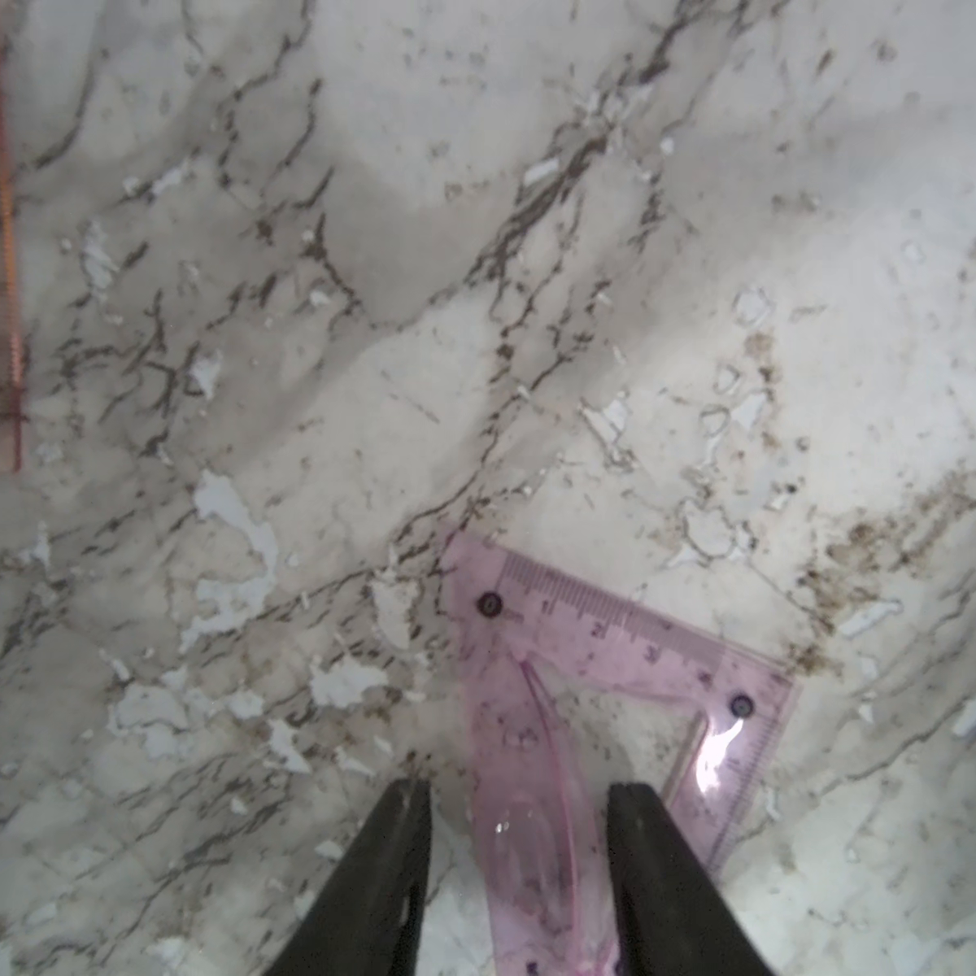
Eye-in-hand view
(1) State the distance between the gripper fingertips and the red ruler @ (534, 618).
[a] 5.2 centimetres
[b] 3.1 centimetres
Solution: b
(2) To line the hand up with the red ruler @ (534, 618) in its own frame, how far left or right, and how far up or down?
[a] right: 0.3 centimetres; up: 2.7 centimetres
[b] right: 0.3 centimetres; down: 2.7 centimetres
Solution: a
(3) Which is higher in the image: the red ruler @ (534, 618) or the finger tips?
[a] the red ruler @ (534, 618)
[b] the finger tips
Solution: a
